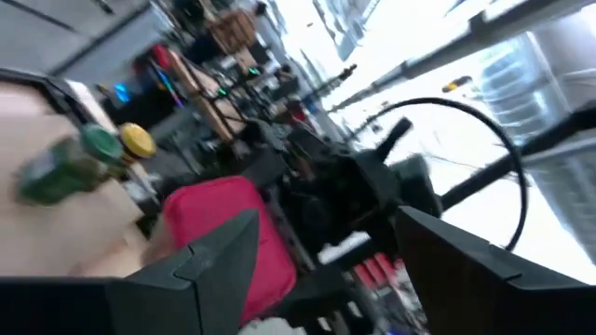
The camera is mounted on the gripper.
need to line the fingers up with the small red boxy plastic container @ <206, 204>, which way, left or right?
left

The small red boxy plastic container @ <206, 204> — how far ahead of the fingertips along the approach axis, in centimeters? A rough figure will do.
4 centimeters

